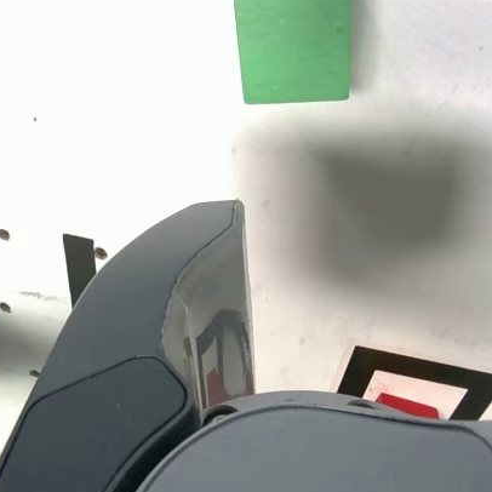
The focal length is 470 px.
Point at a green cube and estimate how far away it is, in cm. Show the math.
Position in the image: (296, 39)
Edge pixels: (238, 44), (354, 35)
Span in pixels = sqrt((354 - 238)^2 + (44 - 35)^2) = 116 px
True span: about 4.1 cm
Depth = focal length * true span / span in pixels = 470 * 4.1 / 116 = 16.6 cm
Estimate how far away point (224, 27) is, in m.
0.205
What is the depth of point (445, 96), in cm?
20.6
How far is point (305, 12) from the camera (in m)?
0.162
